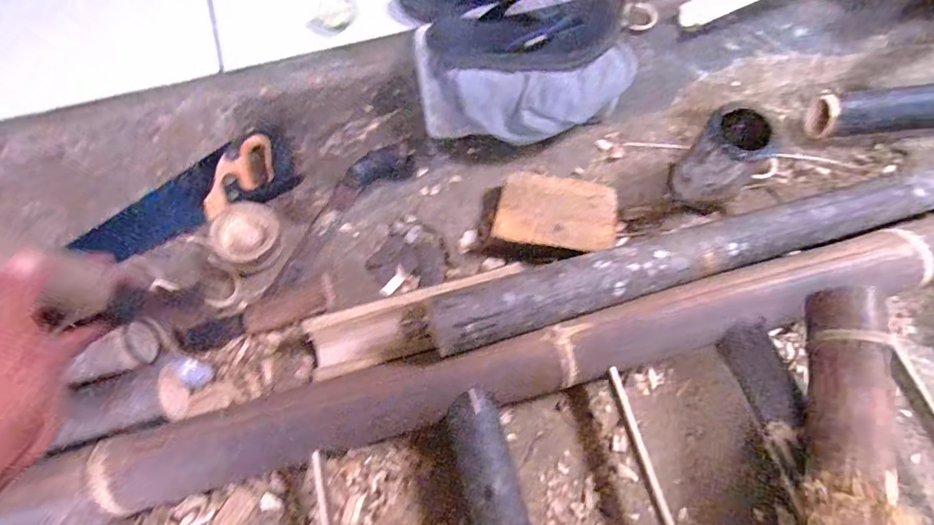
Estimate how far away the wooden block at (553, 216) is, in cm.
66.4
